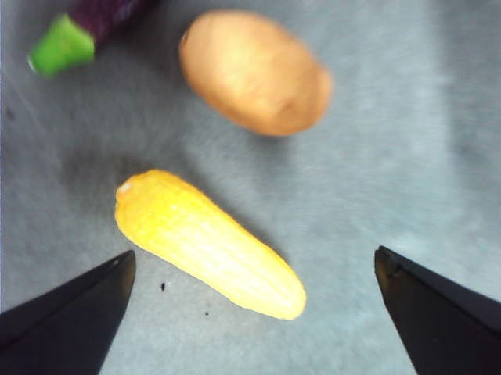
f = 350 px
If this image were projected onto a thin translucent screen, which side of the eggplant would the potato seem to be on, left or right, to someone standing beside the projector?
right
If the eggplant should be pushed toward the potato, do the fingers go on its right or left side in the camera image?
left
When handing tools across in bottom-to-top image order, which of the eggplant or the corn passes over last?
the eggplant
